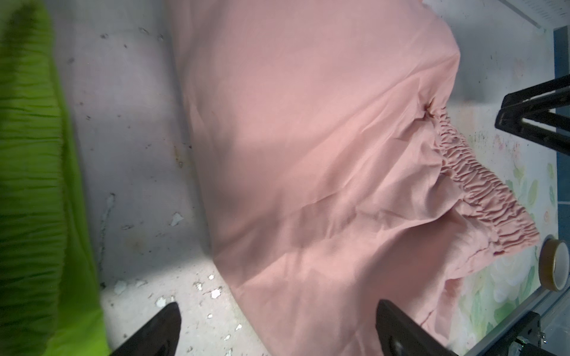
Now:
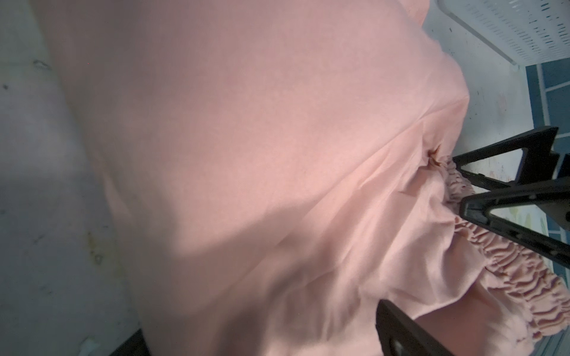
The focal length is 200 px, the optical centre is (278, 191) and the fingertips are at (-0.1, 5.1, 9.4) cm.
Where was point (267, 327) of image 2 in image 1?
[287, 227]
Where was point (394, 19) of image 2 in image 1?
out of view
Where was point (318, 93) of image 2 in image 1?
[327, 50]
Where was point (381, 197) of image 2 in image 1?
[379, 141]
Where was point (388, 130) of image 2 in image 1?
[382, 82]
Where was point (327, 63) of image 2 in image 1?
[334, 28]
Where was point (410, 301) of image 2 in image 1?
[395, 217]
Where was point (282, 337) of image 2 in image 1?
[297, 235]
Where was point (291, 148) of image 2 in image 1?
[307, 92]
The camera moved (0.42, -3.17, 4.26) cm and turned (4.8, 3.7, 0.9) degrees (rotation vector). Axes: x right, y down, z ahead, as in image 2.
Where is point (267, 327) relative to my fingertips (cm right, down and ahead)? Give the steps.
Match in image 1: (287, 227)
Lens distortion: small
With the camera's turn undone = (287, 227) rotated by (-4.8, -3.7, -0.9) degrees = (275, 245)
Shift in y = 245 - 327 = -82 px
Pixels from centre = 245 - 191 = 54 px
Depth = (focal length * move down - pixels from centre * move ahead) / shift = (200 * (-3.17) - 54 * 4.26) / (-82) = (-634 - 230.04) / (-82) = -864.04 / (-82) = 10.5 cm
Right of the camera ~ -0.5 cm
Down from the camera ~ 6.7 cm
From the fingertips = (right, down, depth) - fingertips = (-0.5, 6.7, 10.5) - (-0.1, 5.1, 9.4) = (-0.4, 1.6, 1.1) cm
Would the fingertips close on that exact spot? no
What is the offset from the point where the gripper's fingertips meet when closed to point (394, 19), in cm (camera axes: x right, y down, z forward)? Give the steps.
Match in image 1: out of view, so can't triangulate
Estimated depth ~ 9.1 cm
Right of the camera ~ 5.3 cm
Down from the camera ~ -7.3 cm
From the fingertips = (right, down, depth) - fingertips = (5.3, -7.3, 9.1) - (-0.1, 5.1, 9.4) = (5.4, -12.4, -0.3) cm
Would the fingertips close on that exact spot? no
